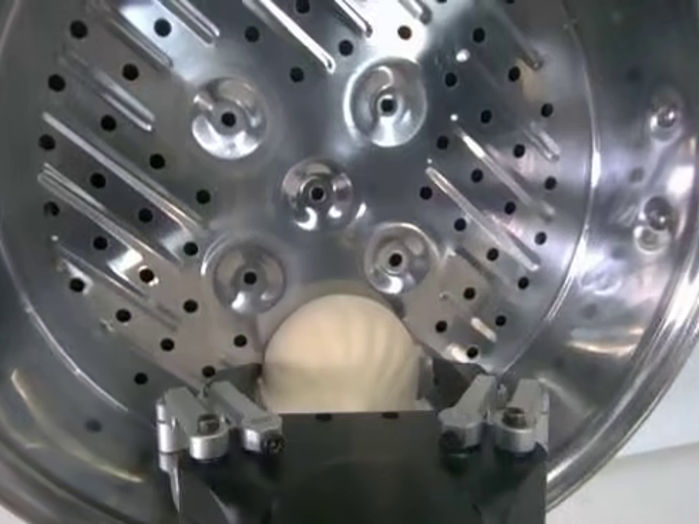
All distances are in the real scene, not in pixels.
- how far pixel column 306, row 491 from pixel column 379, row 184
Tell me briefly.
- Around 15.1 cm.
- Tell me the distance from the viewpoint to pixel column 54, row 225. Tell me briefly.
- 21.5 cm, roughly.
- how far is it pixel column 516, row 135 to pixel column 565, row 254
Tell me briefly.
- roughly 6.6 cm
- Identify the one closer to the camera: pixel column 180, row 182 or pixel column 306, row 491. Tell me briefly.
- It looks like pixel column 306, row 491 is nearer.
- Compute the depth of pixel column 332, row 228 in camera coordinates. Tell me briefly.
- Depth: 22.9 cm.
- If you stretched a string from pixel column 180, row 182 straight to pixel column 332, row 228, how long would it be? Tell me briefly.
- Just about 7.6 cm.
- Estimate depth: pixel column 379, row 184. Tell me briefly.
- Looks like 23.4 cm.
